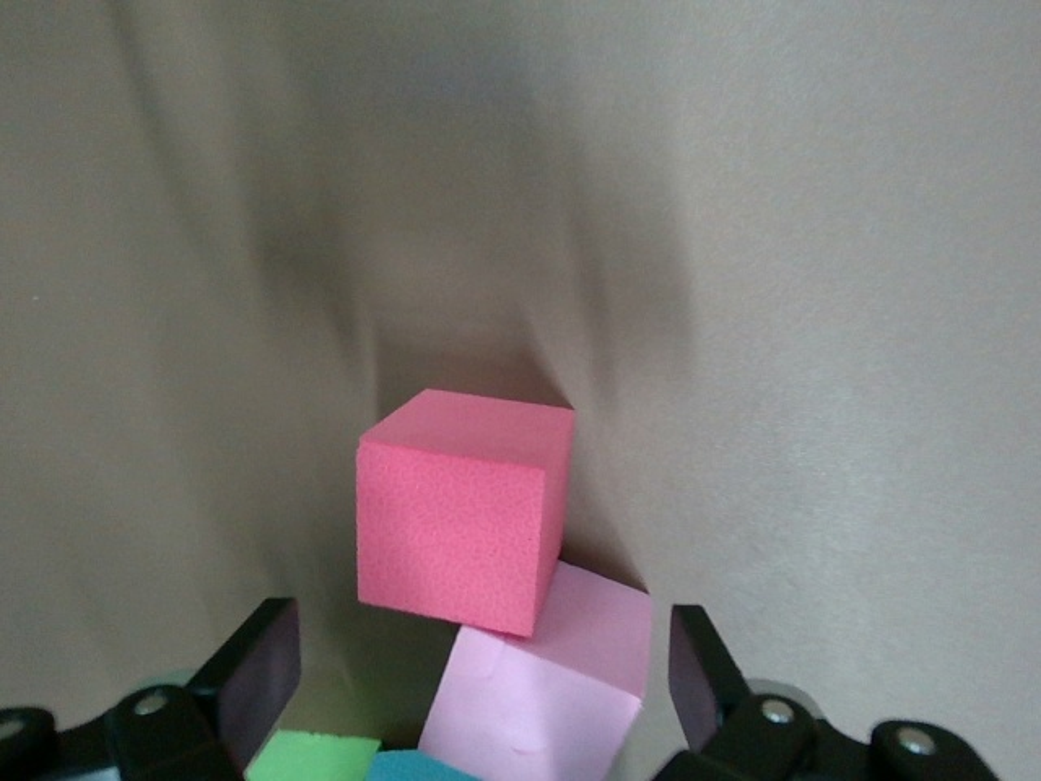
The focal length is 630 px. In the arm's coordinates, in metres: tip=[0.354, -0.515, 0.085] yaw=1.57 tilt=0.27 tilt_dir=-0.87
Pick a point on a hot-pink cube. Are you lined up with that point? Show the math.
Hot-pink cube: at (464, 506)
Going straight down, the gripper lands at: (515, 567)
Offset right in the picture ≈ -0.016 m
Offset up in the picture ≈ 0.019 m
Picture right, in the arm's axes = (cos(yaw), sin(yaw)) = (cos(1.57), sin(1.57)) = (0.001, 1.000)
Picture up, in the arm's axes = (-sin(yaw), cos(yaw)) = (-1.000, 0.001)
Move = offset right * picture right + offset up * picture up = -0.016 * (0.001, 1.000) + 0.019 * (-1.000, 0.001) = (-0.019, -0.016) m
New position = tip + move = (0.354, -0.515) + (-0.019, -0.016) = (0.335, -0.531) m
Distance to move = sqrt((-0.019)^2 + (-0.016)^2) = 0.025 m
Lined up (within 0.02 m)? 0.025 >= 0.02, so no
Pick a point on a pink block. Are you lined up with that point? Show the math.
Pink block: at (544, 702)
Going straight down, the gripper lands at: (515, 567)
Offset right in the picture ≈ 0.008 m
Offset up in the picture ≈ -0.050 m
Picture right, in the arm's axes = (cos(yaw), sin(yaw)) = (cos(1.57), sin(1.57)) = (0.001, 1.000)
Picture up, in the arm's axes = (-sin(yaw), cos(yaw)) = (-1.000, 0.001)
Move = offset right * picture right + offset up * picture up = 0.008 * (0.001, 1.000) + (-0.050) * (-1.000, 0.001) = (0.050, 0.008) m
New position = tip + move = (0.354, -0.515) + (0.050, 0.008) = (0.404, -0.507) m
Distance to move = sqrt(0.050^2 + 0.008^2) = 0.051 m
Lined up (within 0.02 m)? 0.051 >= 0.02, so no
